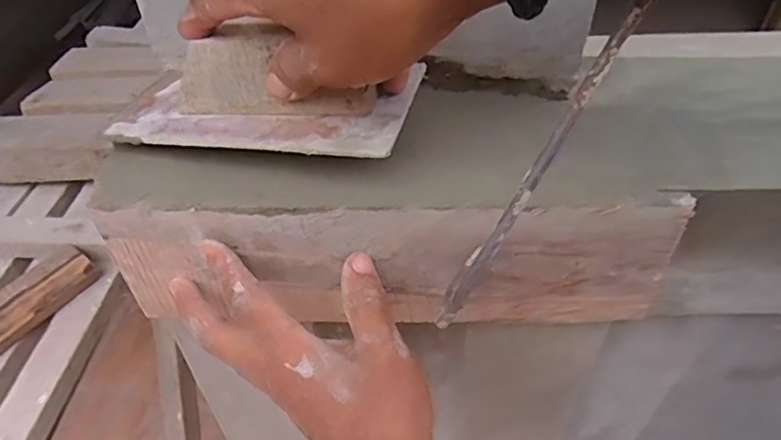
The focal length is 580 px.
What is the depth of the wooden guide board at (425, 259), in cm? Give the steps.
Edges: (112, 260), (677, 244)
Actual span ≈ 31.5 cm
Span in the image = sqrt((677 - 112)^2 + (260 - 244)^2) = 565 px
Depth = focal length * actual span / span in the image = 580 * 31.5 / 565 = 32.3 cm
